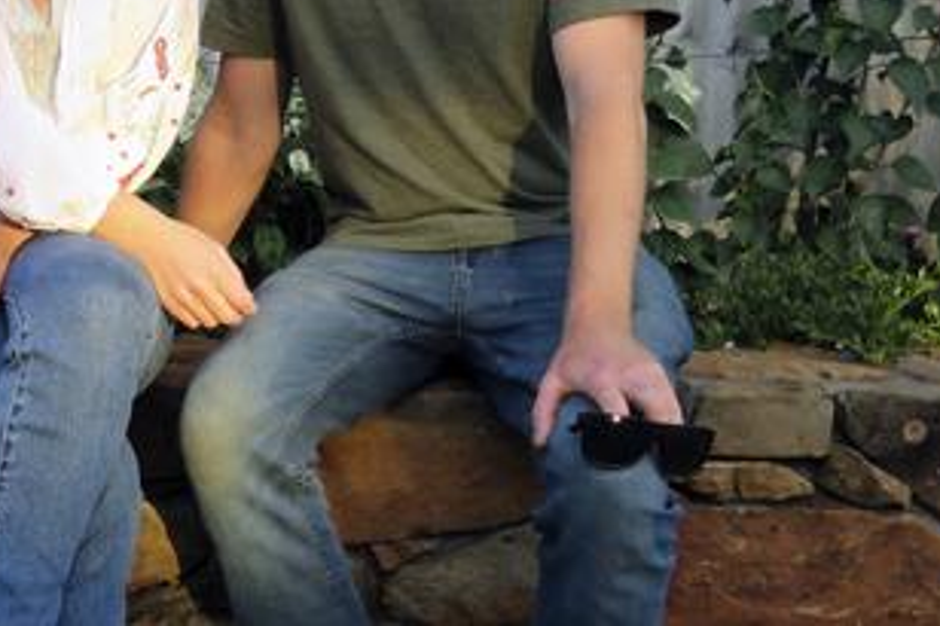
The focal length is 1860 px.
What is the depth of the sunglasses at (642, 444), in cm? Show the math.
Endpoints: (573, 430), (712, 450)
True size ≈ 16.2 cm
Apparent size = √((712 − 573)² + (450 − 430)²) = 140 px
Depth = focal length × true size / apparent size = 1860 × 16.2 / 140 = 215.2 cm
